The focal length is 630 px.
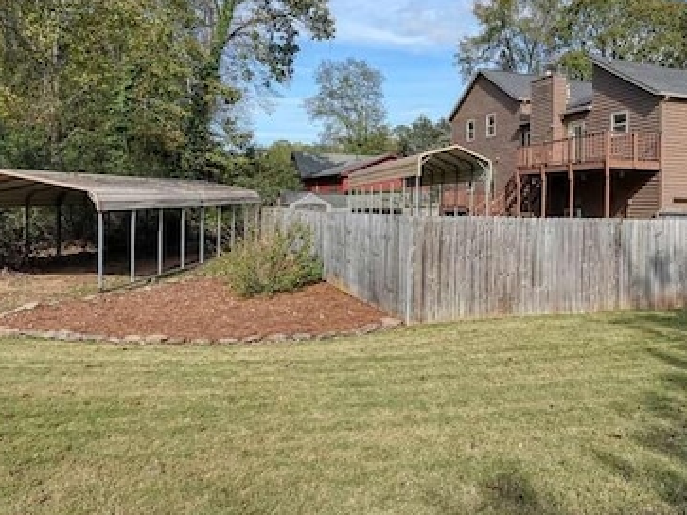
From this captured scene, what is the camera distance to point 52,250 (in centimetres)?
2076

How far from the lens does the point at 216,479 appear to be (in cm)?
405

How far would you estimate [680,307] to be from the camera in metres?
9.74

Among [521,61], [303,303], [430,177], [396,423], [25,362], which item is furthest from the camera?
[521,61]

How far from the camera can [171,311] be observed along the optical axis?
10.0m

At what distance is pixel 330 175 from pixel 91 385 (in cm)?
4357

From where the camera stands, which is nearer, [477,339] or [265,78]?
[477,339]

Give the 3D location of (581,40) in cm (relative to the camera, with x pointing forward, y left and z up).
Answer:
(4361, -1755, 1596)

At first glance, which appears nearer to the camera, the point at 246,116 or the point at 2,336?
the point at 2,336

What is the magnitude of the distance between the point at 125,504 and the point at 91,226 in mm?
19817

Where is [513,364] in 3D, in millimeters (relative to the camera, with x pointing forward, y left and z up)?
(6492, -1788, -1106)

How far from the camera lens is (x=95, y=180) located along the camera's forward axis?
14.8 meters

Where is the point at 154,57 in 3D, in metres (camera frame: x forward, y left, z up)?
(22.45, 6.43, 6.96)

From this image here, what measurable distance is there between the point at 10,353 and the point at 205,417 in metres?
3.53

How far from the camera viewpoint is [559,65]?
43238 mm

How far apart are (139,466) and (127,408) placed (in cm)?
129

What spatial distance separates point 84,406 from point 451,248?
5.13m

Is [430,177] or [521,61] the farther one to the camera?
[521,61]

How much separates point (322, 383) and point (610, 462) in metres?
2.82

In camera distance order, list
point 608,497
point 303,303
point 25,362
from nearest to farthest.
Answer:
1. point 608,497
2. point 25,362
3. point 303,303

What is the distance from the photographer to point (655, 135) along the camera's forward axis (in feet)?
66.2

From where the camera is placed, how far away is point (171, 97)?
25629mm

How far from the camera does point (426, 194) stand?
2730cm
